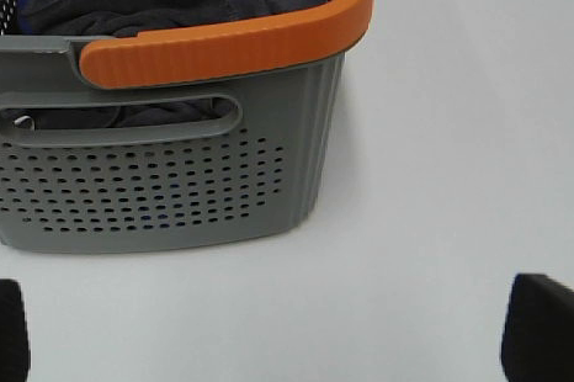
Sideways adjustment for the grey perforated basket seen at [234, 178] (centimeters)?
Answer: 1.5 cm to the left to line up with the grey perforated basket seen at [234, 178].
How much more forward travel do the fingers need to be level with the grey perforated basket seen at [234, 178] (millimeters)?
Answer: 225 mm.
